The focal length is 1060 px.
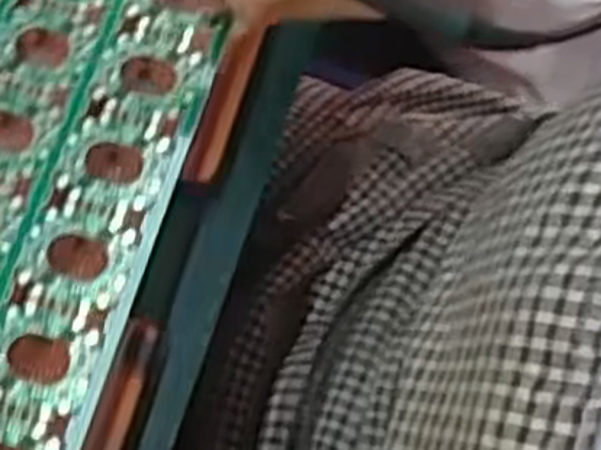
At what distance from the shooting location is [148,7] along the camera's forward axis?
1.202 feet

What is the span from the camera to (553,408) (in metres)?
0.233

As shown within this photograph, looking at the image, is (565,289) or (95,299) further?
(95,299)

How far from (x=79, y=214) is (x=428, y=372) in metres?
0.127

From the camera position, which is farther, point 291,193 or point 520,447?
point 291,193

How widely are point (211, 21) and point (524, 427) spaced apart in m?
0.187

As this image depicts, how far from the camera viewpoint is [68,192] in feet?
1.113

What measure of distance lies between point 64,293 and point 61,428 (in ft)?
0.136

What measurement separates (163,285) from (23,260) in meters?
0.057

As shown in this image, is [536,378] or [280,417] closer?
[536,378]

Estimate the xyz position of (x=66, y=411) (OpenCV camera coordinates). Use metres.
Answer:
(-0.071, 0.056, 0.317)

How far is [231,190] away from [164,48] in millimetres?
58

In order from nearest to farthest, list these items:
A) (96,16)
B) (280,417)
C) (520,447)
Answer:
(520,447), (96,16), (280,417)

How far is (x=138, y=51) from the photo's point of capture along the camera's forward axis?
360 millimetres

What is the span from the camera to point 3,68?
13.97 inches

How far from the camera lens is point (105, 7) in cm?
36.6

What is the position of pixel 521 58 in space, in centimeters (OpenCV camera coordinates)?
(17.5, -13.4, 87.2)

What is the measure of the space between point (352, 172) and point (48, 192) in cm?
20.7

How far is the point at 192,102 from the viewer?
1.160ft

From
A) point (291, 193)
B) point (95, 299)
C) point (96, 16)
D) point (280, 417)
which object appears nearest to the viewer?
point (95, 299)

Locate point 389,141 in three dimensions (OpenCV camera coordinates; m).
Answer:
(0.043, -0.041, 0.528)

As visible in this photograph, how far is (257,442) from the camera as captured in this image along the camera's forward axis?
44.6cm

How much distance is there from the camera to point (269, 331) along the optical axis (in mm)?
469
